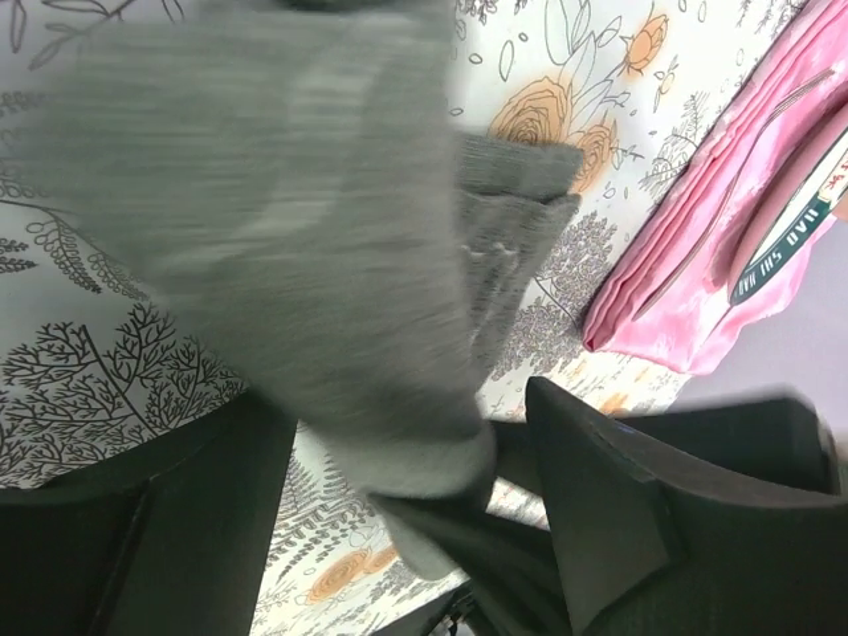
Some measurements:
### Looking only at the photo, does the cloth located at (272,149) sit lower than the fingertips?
no

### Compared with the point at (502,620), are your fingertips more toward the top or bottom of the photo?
top

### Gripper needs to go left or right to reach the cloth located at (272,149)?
left

